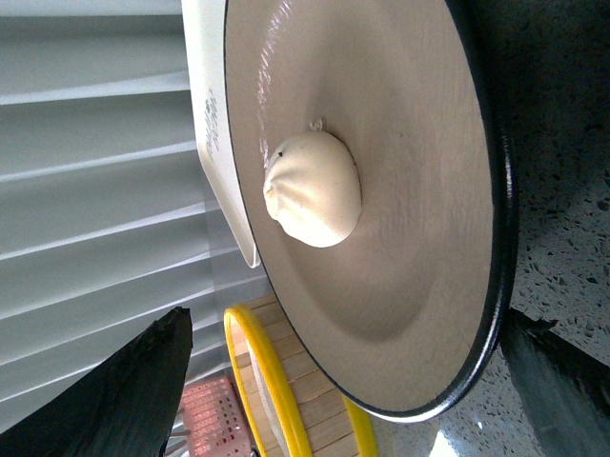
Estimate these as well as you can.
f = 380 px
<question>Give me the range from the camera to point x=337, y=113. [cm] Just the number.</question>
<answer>18.1</answer>
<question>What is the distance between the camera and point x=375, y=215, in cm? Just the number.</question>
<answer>17.6</answer>
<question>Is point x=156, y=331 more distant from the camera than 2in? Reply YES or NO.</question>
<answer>YES</answer>
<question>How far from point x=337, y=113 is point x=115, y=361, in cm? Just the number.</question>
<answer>14.5</answer>
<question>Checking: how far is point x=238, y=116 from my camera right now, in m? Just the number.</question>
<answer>0.250</answer>
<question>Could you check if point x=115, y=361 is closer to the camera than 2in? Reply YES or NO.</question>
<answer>NO</answer>
